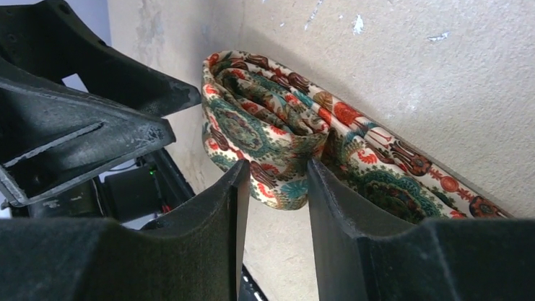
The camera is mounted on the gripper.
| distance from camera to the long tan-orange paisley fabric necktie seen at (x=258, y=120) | 0.148m |
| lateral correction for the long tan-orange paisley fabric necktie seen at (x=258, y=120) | left: 0.009m |
